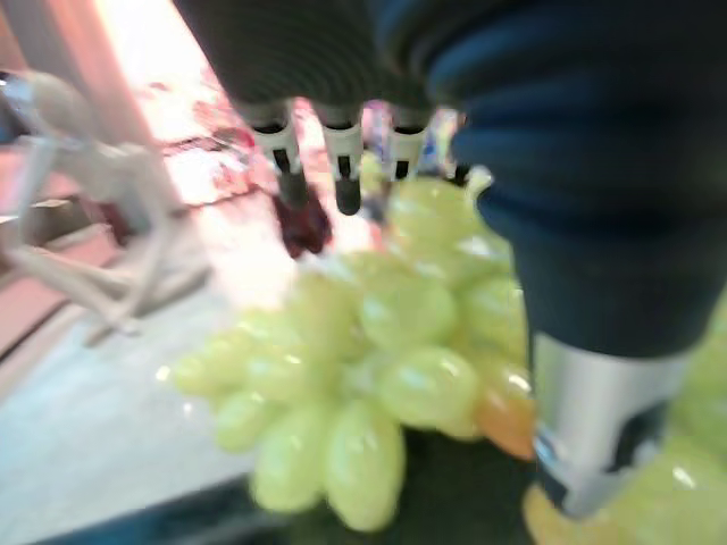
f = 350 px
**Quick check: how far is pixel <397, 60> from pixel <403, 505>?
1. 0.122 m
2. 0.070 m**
1.

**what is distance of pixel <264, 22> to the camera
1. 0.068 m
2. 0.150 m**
1.

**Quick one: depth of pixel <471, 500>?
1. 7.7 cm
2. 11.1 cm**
2.

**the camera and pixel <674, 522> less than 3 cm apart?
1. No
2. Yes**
1.

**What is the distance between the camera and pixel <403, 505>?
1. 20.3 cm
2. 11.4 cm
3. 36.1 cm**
2.

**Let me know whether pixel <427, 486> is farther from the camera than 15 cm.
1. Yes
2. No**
2.

